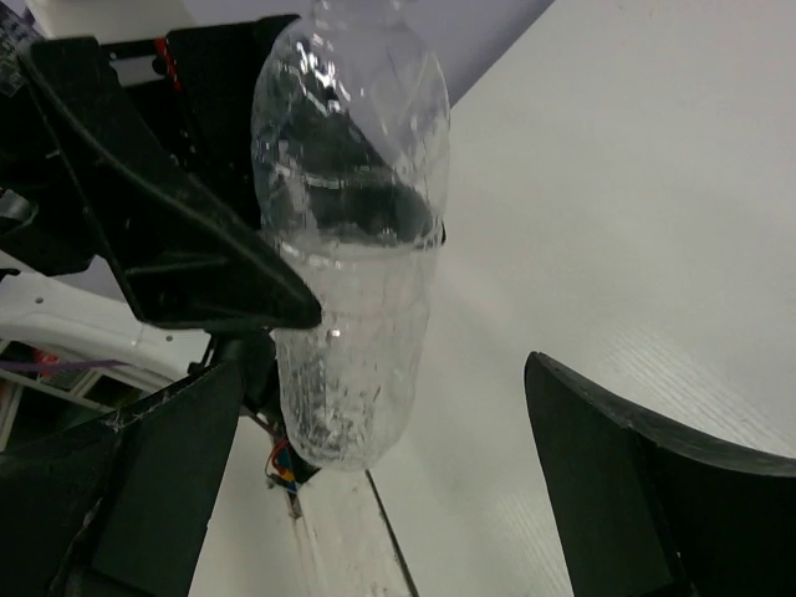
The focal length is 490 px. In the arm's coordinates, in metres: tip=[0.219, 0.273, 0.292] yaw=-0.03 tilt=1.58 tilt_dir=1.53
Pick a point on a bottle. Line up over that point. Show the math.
Bottle: pixel (352, 108)
Where the gripper would land: (639, 549)
Offset right in the image ~ 0.028 m (measured in the arm's xy plane; from this camera angle, the point appears left of the landing spot)
Offset up in the image ~ 0.048 m
Image right, in the arm's axes = (cos(yaw), sin(yaw)) = (cos(-0.03), sin(-0.03)) = (1.000, -0.030)
Image up, in the arm's axes = (-sin(yaw), cos(yaw)) = (0.030, 1.000)
Move = offset right * image right + offset up * image up = 0.028 * (1.000, -0.030) + 0.048 * (0.030, 1.000) = (0.029, 0.047) m
Goal = tip + move = (0.219, 0.273) + (0.029, 0.047) = (0.248, 0.320) m
Distance to move = sqrt(0.029**2 + 0.047**2) = 0.055 m
Lined up already (within 0.02 m)? 0.055 >= 0.02, so no
